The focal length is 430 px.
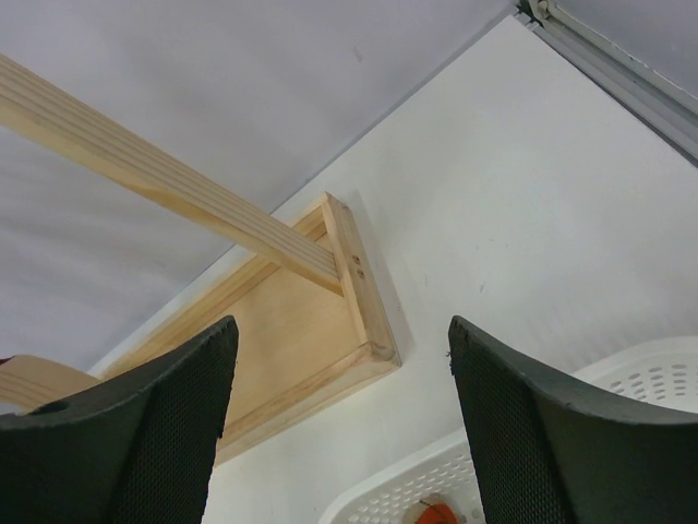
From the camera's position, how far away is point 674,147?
1.190 feet

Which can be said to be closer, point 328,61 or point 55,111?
point 55,111

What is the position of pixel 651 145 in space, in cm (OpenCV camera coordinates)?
(26.7, -10.2, 36.9)

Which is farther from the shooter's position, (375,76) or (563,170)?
(375,76)

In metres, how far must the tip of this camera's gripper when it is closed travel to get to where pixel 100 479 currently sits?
0.092

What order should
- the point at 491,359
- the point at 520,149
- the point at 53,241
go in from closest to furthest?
1. the point at 491,359
2. the point at 520,149
3. the point at 53,241

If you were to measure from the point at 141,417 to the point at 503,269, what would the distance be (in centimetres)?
38.5

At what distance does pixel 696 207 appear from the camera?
0.330 m

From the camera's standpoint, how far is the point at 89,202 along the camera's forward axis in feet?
2.071

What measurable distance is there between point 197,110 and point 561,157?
0.449m

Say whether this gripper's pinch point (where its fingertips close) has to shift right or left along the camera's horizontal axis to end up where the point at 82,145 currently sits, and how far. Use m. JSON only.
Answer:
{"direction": "left", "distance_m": 0.173}

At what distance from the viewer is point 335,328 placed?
1.673 feet

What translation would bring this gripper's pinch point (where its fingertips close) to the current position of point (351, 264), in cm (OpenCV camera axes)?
(0.7, -1.9, 32.9)

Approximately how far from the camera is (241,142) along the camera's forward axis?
2.029 feet

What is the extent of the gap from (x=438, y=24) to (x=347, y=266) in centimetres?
35.3

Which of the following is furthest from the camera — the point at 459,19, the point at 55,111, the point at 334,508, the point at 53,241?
the point at 53,241

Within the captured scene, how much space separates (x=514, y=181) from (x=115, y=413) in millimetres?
441

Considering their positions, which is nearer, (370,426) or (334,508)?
(334,508)

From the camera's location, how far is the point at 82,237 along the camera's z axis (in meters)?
0.676

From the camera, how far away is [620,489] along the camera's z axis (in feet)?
0.192

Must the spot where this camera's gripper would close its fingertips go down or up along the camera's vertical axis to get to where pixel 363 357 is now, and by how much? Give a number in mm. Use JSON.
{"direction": "down", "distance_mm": 70}

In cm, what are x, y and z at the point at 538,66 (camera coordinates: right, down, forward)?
(21.6, -22.2, 47.8)

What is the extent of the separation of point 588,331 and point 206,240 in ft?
1.970

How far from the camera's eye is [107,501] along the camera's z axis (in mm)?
68

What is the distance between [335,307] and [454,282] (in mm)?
154

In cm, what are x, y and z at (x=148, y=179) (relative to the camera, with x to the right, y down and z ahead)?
(-14.6, -6.1, 31.2)

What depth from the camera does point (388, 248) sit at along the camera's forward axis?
1.683 feet
